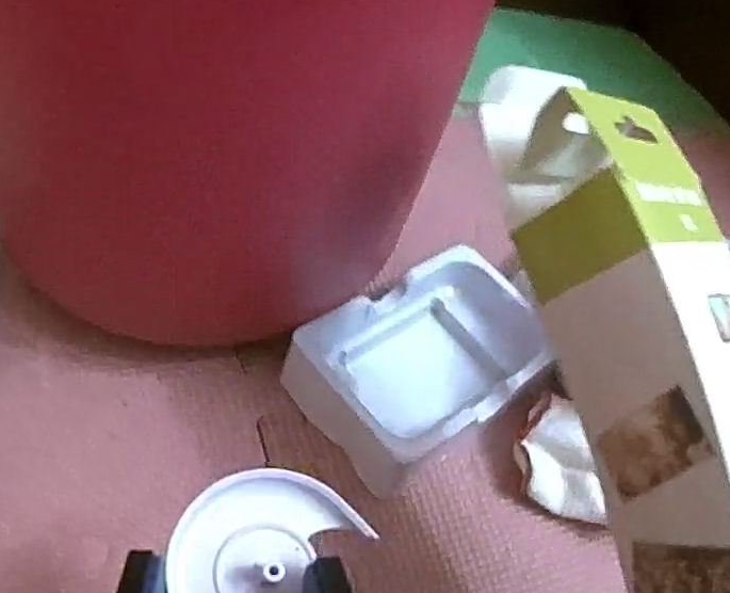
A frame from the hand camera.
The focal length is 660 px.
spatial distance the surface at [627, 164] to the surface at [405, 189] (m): 0.111
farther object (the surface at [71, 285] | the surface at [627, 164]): surface at [71, 285]
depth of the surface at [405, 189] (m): 0.254
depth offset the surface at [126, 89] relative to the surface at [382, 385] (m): -0.132
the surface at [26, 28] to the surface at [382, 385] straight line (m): 0.207
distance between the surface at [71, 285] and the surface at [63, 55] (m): 0.110
